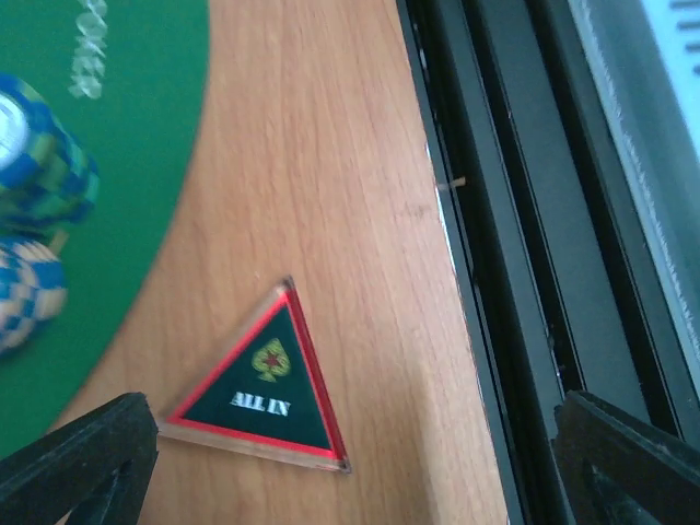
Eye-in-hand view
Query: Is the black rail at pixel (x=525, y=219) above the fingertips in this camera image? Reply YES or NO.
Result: YES
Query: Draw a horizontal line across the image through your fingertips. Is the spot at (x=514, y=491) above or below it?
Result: below
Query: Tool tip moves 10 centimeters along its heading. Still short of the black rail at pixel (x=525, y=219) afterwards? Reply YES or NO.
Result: NO
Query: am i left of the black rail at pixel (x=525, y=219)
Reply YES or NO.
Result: YES
